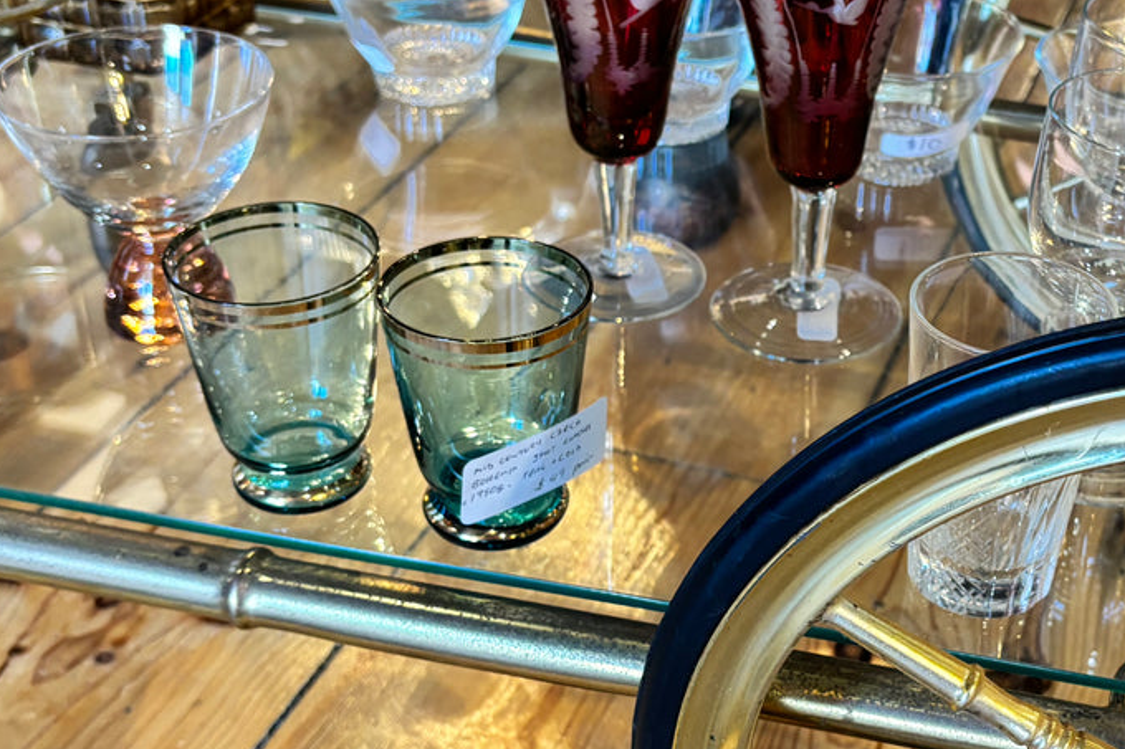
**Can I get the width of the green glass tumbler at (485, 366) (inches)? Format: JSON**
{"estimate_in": 2.0}

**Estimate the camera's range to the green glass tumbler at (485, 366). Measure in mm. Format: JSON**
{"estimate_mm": 709}

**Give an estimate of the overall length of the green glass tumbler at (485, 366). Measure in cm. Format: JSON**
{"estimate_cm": 8.5}

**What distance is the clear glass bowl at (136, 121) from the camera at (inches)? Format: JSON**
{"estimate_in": 33.6}

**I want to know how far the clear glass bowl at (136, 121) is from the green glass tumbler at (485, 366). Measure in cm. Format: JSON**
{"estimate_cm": 21.2}

